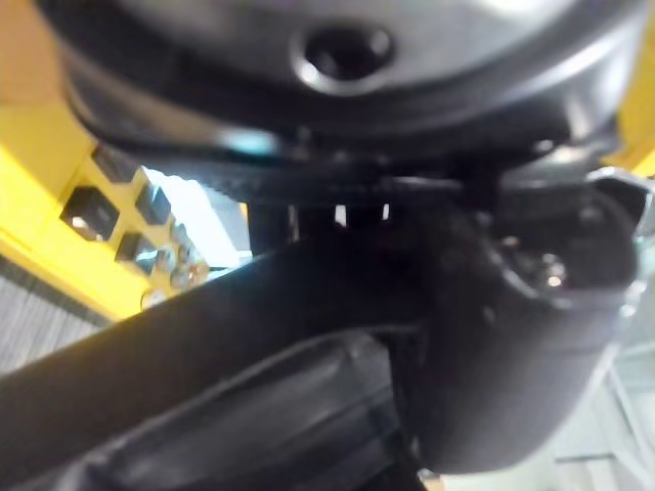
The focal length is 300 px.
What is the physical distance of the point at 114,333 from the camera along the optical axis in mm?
59

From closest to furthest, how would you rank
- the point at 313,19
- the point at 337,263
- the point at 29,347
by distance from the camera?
the point at 313,19 → the point at 337,263 → the point at 29,347

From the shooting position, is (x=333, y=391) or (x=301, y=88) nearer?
(x=301, y=88)

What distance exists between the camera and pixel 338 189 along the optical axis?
0.047 metres

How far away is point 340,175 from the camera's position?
0.044 m

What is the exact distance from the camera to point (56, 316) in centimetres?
100.1

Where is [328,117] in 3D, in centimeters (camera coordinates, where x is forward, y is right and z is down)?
(4.0, -0.2, -1.9)

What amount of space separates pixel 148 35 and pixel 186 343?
0.046 metres

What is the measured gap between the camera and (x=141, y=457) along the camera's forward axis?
56 millimetres

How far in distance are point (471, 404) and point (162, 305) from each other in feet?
0.195

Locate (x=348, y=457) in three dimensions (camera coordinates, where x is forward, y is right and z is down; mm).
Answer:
(69, 1, 43)

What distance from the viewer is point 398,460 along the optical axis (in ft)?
0.236

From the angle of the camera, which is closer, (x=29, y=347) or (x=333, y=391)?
(x=333, y=391)

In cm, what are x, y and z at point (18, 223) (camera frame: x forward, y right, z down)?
(64.6, -69.1, -9.1)

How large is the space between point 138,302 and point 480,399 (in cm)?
125.1

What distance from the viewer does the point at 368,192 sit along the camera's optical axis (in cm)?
4.7

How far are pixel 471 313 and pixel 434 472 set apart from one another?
0.038 m

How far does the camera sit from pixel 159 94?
3.8 centimetres

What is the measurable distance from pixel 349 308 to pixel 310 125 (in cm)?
3.0

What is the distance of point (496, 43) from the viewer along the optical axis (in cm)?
3.8

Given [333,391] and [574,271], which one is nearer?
[574,271]

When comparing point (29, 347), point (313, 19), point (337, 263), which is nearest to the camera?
point (313, 19)

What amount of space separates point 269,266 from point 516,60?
0.163ft
